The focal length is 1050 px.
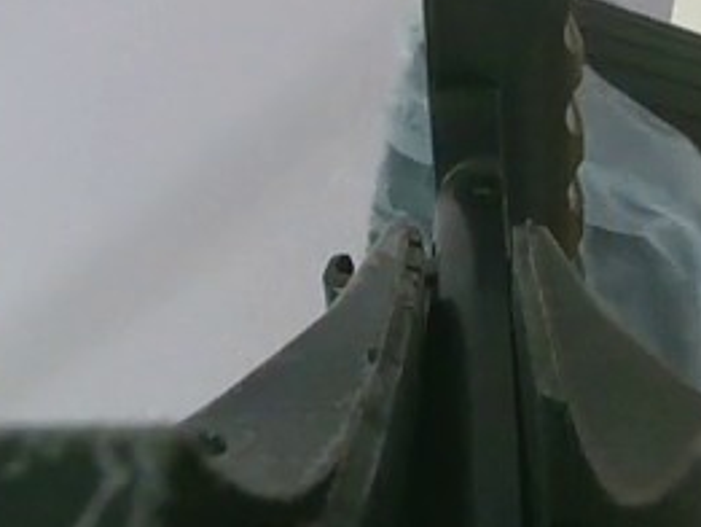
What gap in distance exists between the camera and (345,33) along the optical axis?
2.720 feet

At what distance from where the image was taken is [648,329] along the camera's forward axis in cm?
34.2

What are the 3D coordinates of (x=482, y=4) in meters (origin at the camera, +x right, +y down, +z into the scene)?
(0.022, -0.043, 0.170)

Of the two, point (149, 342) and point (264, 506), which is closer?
point (264, 506)

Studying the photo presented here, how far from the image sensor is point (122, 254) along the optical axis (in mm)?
812

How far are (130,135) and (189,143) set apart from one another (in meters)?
0.043

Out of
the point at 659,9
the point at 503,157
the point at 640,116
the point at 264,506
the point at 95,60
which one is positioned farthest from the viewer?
the point at 659,9

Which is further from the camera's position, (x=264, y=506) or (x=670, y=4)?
(x=670, y=4)

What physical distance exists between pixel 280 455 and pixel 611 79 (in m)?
0.315

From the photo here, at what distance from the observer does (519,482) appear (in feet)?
0.334

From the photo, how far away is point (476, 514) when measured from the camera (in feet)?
0.328

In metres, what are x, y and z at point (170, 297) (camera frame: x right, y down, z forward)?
(-0.134, 0.023, 0.822)

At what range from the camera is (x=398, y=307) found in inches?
4.32

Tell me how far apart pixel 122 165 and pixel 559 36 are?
2.188ft

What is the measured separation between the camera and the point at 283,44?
2.691 feet

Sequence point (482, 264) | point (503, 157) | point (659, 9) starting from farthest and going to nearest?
point (659, 9)
point (503, 157)
point (482, 264)

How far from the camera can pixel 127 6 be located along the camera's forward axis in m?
0.792

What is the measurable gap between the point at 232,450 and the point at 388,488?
0.014m

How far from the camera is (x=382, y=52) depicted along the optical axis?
838mm

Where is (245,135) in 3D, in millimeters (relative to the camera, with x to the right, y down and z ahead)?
(-80, -100, 822)

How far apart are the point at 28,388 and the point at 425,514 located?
74.8 cm

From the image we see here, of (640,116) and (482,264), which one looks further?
(640,116)
